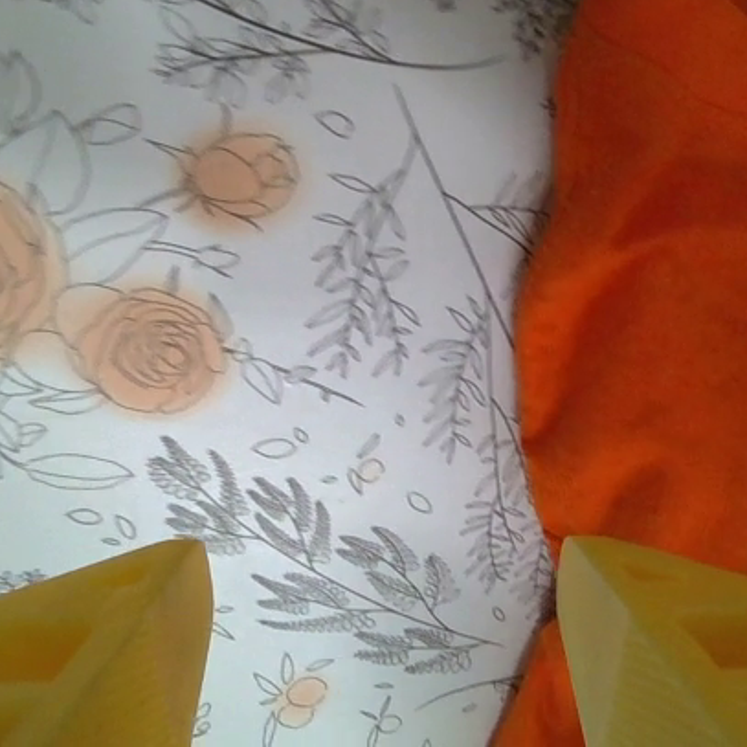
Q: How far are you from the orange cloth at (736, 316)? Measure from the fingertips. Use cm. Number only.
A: 10
